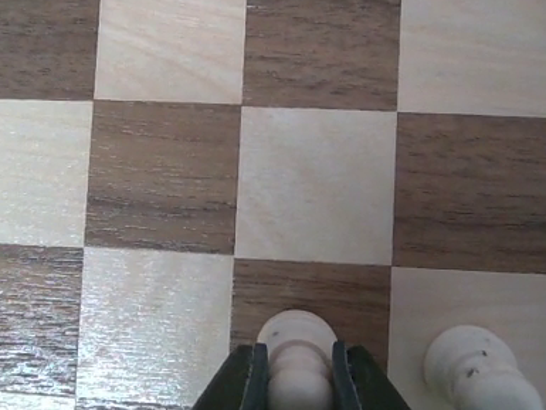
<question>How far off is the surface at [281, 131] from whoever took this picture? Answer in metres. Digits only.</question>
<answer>0.109</answer>
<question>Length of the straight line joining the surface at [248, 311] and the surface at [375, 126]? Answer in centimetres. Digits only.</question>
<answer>4.4</answer>
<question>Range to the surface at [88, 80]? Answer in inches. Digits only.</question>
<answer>4.5</answer>
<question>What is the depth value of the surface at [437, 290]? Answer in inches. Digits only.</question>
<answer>4.2</answer>
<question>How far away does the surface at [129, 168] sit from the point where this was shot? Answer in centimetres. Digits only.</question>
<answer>11.2</answer>
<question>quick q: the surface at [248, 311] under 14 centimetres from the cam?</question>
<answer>yes</answer>
